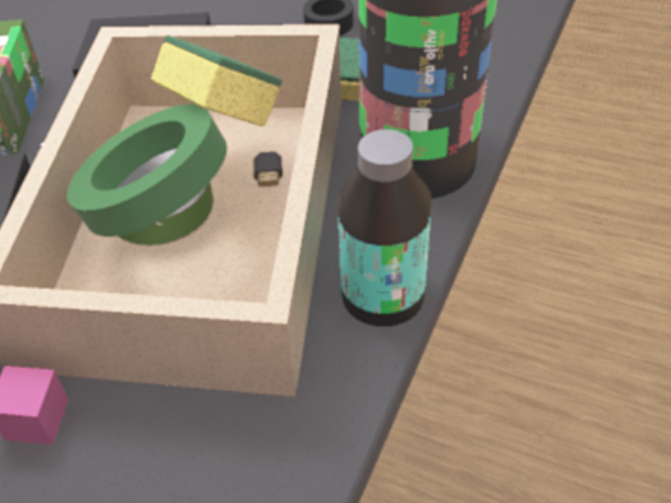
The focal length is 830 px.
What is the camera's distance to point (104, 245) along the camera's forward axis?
609 millimetres

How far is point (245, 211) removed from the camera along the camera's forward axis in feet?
2.06

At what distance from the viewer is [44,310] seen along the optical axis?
480mm

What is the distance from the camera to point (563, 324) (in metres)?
1.64

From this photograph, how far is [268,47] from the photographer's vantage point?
67.0 cm

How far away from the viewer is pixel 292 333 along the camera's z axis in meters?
0.49

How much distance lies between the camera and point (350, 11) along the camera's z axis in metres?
0.78

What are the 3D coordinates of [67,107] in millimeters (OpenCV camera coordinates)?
(-203, -110, 610)

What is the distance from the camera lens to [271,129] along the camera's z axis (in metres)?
0.69

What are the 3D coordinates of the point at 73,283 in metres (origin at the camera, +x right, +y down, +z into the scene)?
(-0.190, 0.023, 0.584)

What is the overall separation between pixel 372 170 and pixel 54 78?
1.407ft

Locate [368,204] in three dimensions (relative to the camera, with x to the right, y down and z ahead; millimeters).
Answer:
(19, -27, 485)

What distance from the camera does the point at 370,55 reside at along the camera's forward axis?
56.3cm
